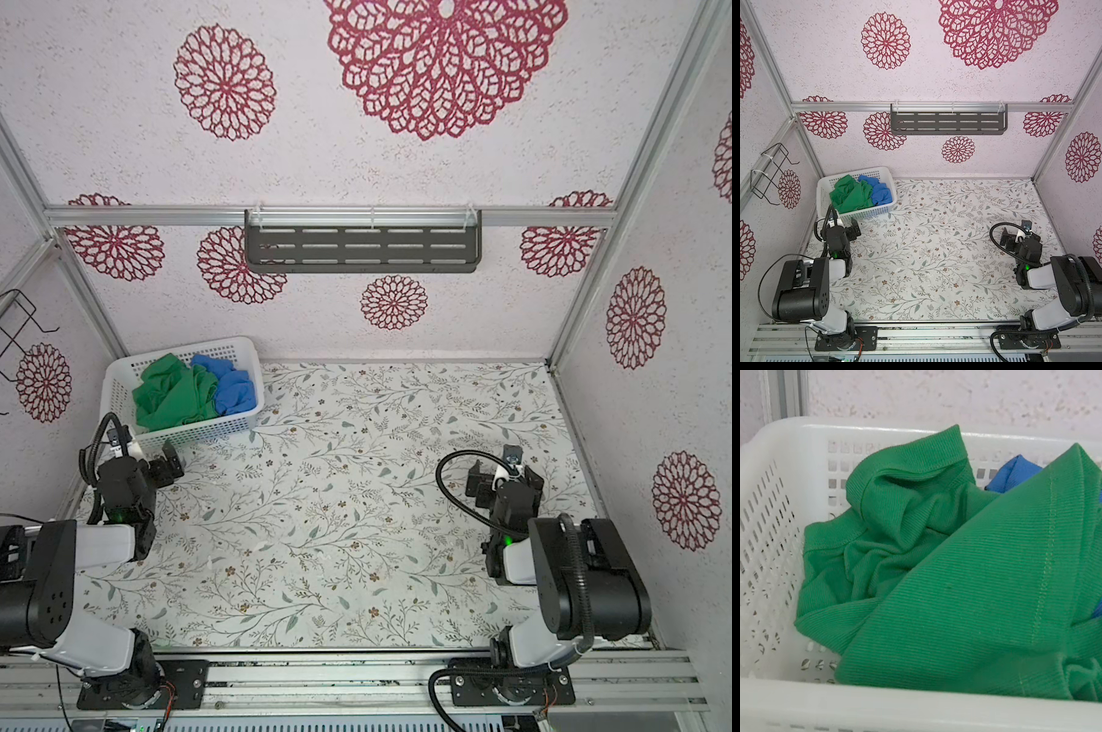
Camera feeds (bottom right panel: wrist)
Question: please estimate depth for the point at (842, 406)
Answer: That's 44.5 centimeters.

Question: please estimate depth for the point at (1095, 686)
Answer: That's 19.7 centimeters.

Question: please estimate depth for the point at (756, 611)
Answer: That's 22.5 centimeters.

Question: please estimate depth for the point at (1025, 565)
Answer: That's 21.4 centimeters.

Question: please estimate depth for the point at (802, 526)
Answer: That's 33.1 centimeters.

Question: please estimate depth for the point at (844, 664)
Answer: That's 21.4 centimeters.

